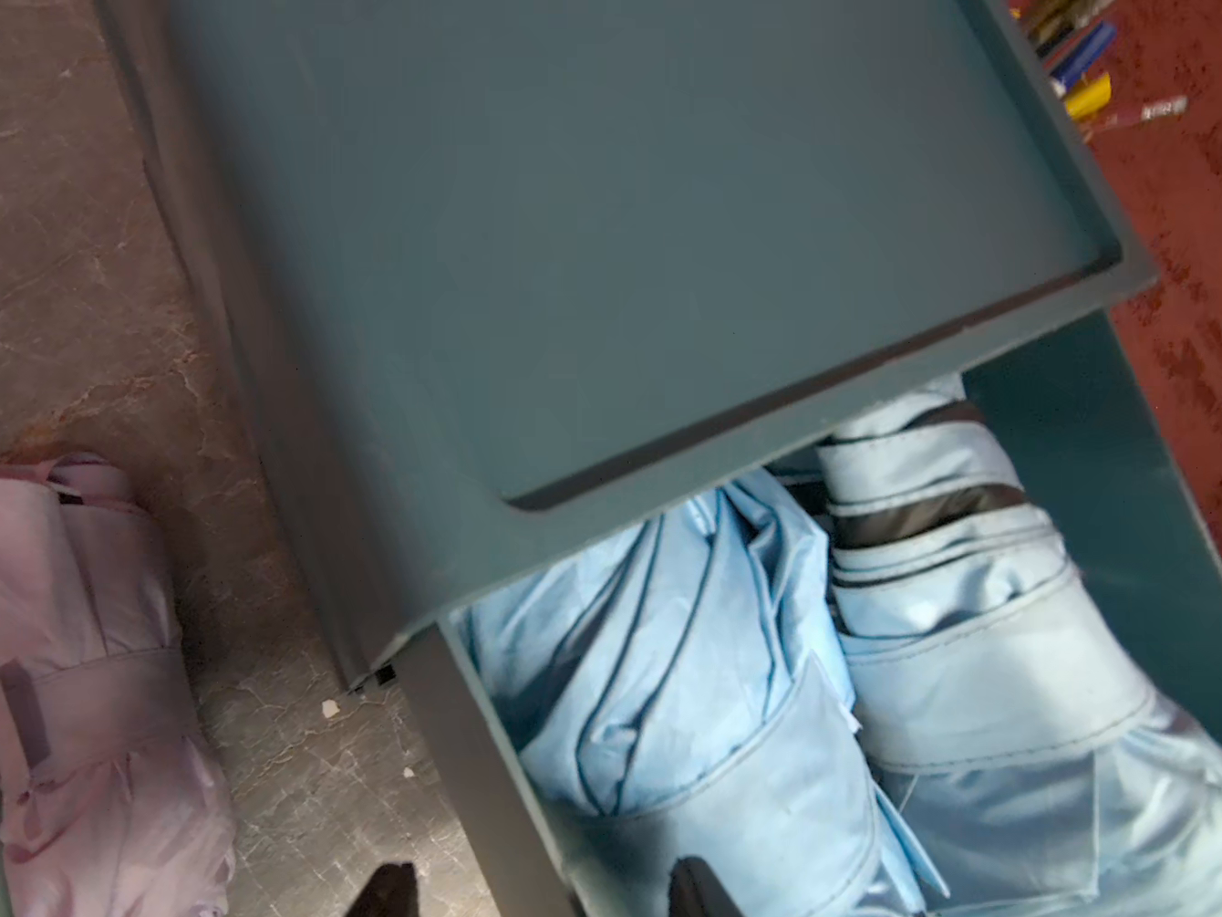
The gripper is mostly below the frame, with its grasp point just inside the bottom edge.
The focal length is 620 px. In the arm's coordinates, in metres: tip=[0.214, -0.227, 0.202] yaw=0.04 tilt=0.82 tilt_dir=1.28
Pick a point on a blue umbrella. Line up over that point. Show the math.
Blue umbrella: at (697, 682)
Where the gripper would land: (542, 890)
Gap right in the image ≈ 0.020 m
Gap up in the image ≈ 0.029 m
Image right, in the arm's axes = (cos(yaw), sin(yaw)) = (cos(0.04), sin(0.04)) = (0.999, 0.040)
Image up, in the arm's axes = (-sin(yaw), cos(yaw)) = (-0.040, 0.999)
Move = gap right × image right + gap up × image up = 0.020 × (0.999, 0.040) + 0.029 × (-0.040, 0.999) = (0.019, 0.030) m
Goal = tip + move = (0.214, -0.227) + (0.019, 0.030) = (0.233, -0.197) m
Length of the move = √(0.019² + 0.030²) = 0.036 m
Lined up before moving (within 0.02 m)? 0.036 ≥ 0.02, so no
